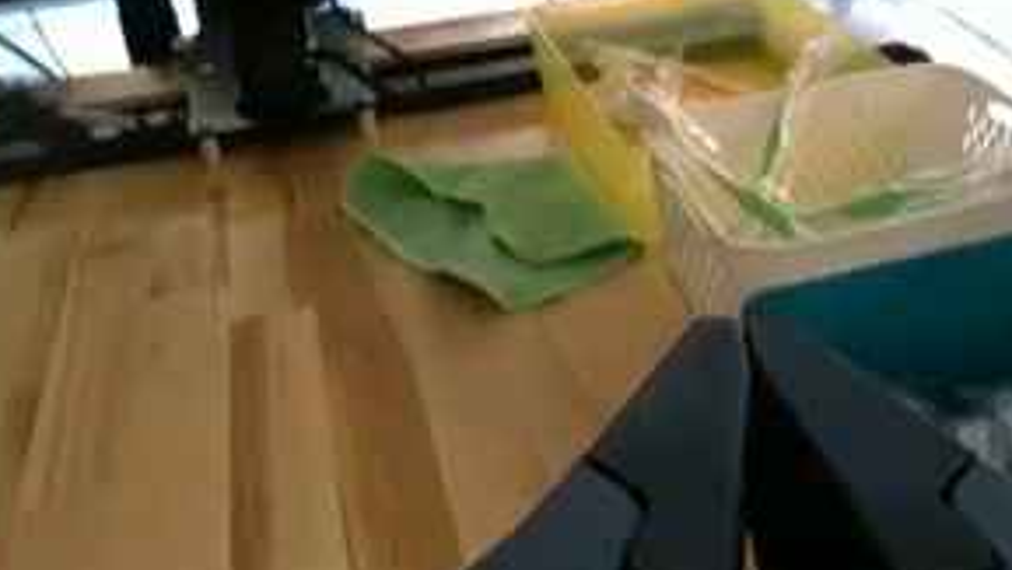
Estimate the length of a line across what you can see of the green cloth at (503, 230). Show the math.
Actual span ≈ 15.1 cm
Edge pixels: (370, 234), (625, 228)
Span in pixels = √((625 − 370)² + (234 − 228)²) = 255 px
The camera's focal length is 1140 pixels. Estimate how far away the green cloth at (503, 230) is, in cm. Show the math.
Distance = focal length × actual span ÷ span in pixels = 1140 × 15.1 ÷ 255 = 67.5 cm
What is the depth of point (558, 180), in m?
0.693
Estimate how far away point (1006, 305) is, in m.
0.521
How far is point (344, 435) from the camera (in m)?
0.513
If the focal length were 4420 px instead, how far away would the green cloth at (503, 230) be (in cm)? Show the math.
Distance = focal length × actual span ÷ span in pixels = 4420 × 15.1 ÷ 255 = 261.7 cm
